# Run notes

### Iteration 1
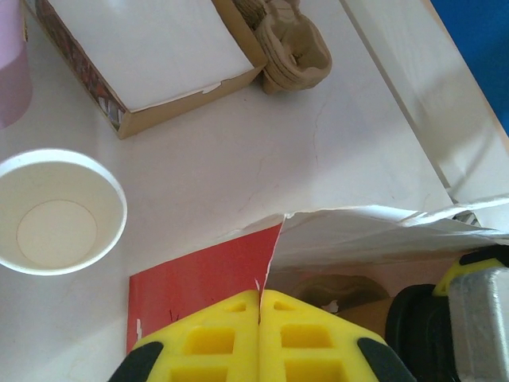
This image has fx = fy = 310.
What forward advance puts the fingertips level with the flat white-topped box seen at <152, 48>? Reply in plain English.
Approx. 12.9in.

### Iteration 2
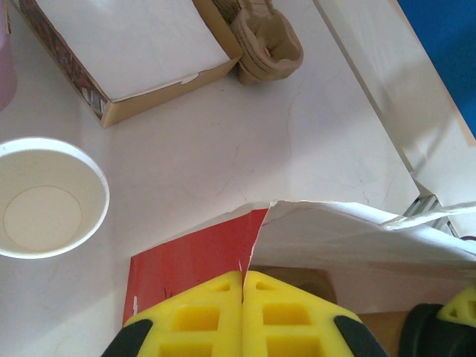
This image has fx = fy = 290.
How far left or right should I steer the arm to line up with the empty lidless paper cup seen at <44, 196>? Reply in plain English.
Something like 7.5in to the left.
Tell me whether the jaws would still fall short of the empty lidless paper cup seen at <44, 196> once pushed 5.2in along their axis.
Yep.

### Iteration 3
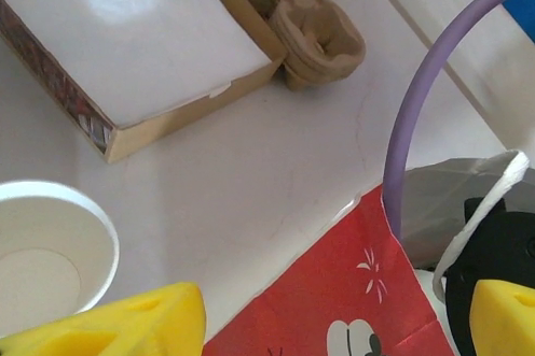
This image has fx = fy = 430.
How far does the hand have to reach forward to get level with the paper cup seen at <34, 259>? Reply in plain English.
Something like 6.4in.
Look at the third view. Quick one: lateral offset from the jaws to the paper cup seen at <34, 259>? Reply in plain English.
Should be 8.4in to the left.
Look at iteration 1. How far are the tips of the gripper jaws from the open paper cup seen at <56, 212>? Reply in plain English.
10.5in.
